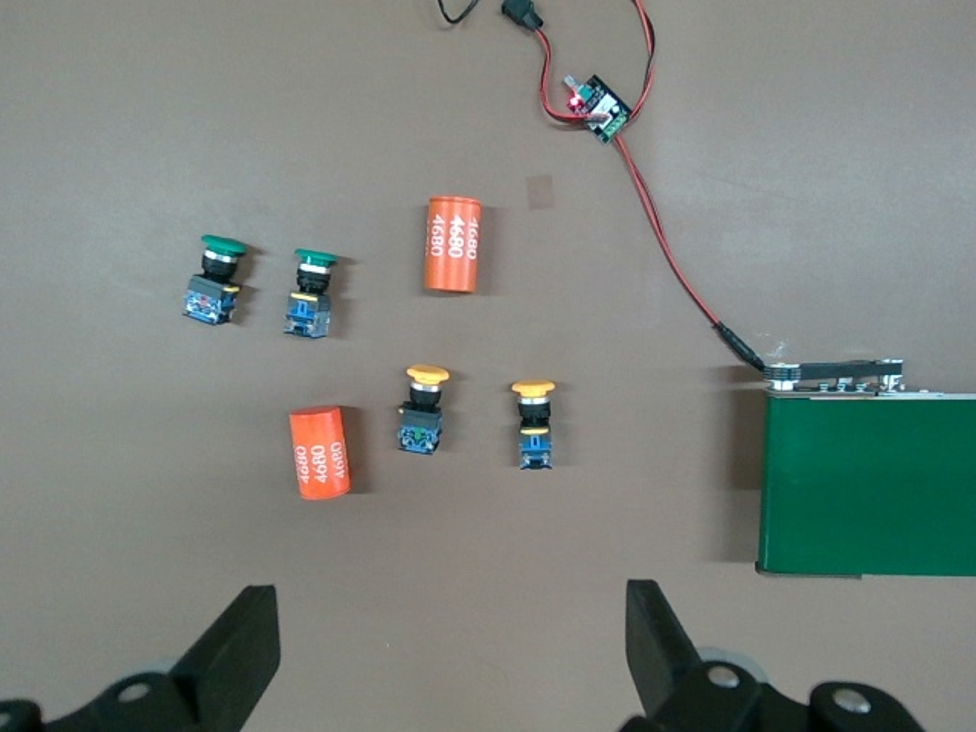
Prompt: To aim at the orange cylinder at pixel (452, 217), where should the TCP go, across and up or down?
a: 1.0 in to the left, 6.5 in up
b: 1.0 in to the right, 6.5 in up
c: 1.0 in to the right, 6.5 in down
d: 1.0 in to the left, 6.5 in down
Response: a

Prompt: What forward distance along the gripper's axis separates the fingertips from the orange cylinder at pixel (452, 217)?
a: 9.4 in
b: 4.2 in
c: 6.3 in
d: 14.0 in
Response: d

